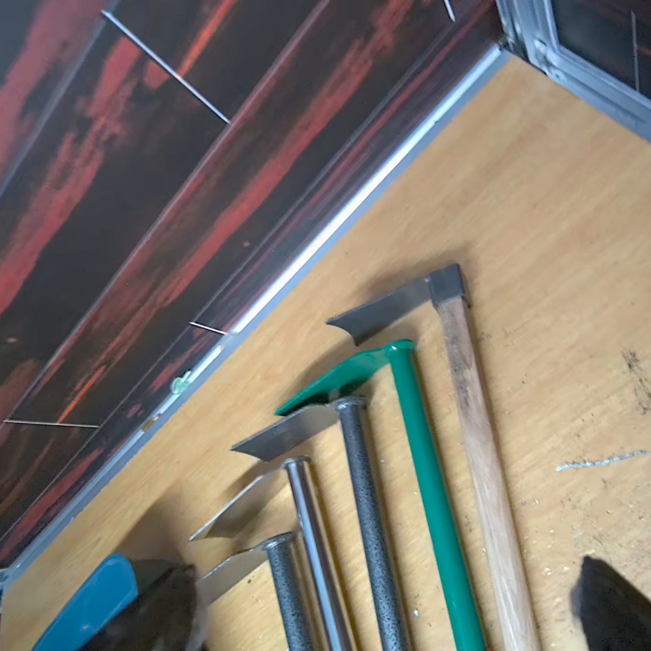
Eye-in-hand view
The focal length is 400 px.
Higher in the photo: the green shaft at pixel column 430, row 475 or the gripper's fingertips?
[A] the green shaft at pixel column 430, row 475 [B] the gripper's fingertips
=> A
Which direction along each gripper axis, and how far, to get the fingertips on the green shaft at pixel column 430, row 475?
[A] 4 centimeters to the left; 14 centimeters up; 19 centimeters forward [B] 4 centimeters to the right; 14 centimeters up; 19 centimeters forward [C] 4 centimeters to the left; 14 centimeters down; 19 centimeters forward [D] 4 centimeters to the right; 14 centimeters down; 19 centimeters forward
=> D
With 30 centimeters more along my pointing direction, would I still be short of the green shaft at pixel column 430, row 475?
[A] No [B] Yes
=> A
